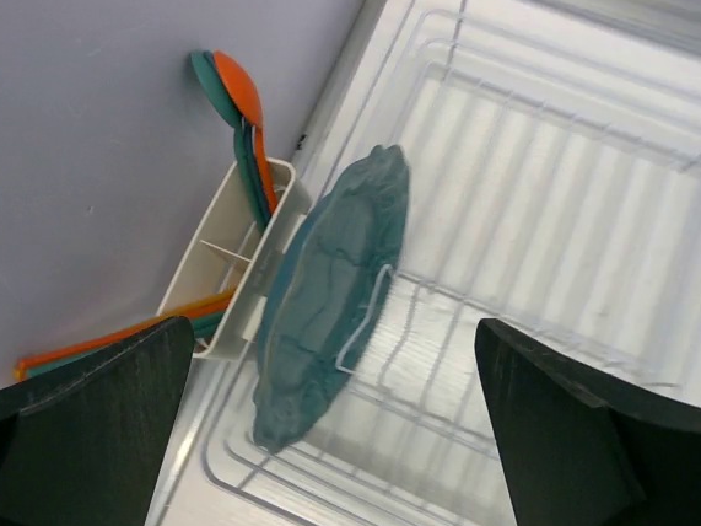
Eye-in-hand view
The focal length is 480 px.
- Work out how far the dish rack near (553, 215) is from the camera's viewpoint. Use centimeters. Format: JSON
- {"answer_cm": 43.4}
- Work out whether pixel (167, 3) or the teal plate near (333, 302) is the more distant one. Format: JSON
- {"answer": "teal plate near (333, 302)"}
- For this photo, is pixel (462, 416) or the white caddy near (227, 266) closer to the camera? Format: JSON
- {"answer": "white caddy near (227, 266)"}
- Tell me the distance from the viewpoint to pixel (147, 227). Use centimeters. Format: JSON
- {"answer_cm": 28.1}
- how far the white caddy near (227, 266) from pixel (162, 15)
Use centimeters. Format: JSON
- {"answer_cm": 15.0}
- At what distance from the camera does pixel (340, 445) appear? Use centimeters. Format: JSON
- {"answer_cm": 40.2}
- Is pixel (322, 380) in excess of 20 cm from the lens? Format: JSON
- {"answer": true}
